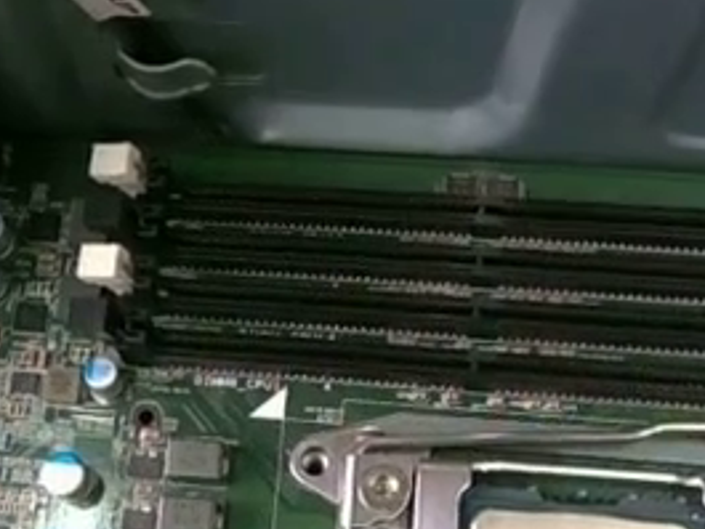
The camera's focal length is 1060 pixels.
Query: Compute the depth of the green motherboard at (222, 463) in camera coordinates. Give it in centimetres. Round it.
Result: The camera is 19 cm from the green motherboard at (222, 463).
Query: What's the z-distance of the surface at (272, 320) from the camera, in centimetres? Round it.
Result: It's 20 cm away.
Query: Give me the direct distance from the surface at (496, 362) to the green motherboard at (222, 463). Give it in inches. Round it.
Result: Roughly 2 in in a straight line.
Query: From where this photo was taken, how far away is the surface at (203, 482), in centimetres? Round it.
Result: It's roughly 19 cm from the lens.
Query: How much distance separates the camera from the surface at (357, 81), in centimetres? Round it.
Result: Roughly 20 cm.
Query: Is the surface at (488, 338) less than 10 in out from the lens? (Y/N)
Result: Y
